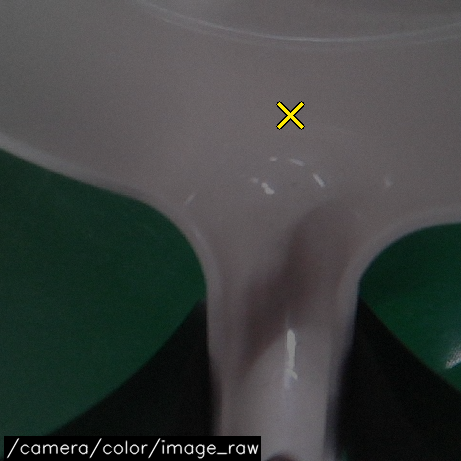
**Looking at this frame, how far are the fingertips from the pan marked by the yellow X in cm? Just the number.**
5.3

